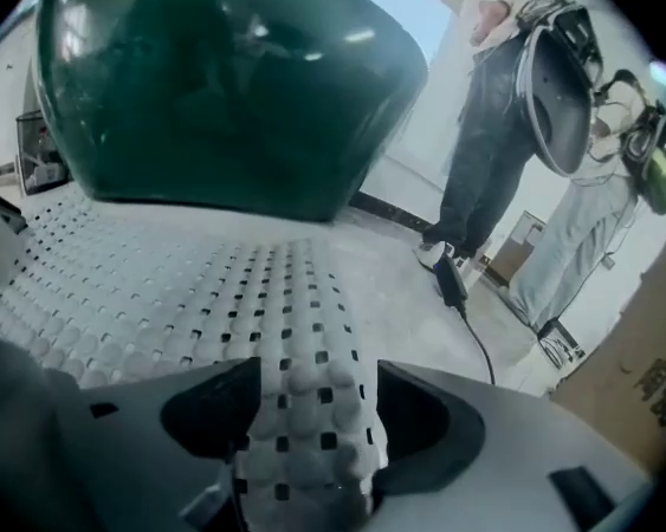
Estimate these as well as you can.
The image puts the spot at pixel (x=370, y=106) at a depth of 30.0cm.
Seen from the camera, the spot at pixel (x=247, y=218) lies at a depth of 36.5cm.
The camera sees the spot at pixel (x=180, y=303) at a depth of 11.6cm.
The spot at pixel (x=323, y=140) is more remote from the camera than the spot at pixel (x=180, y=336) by 22.0cm.
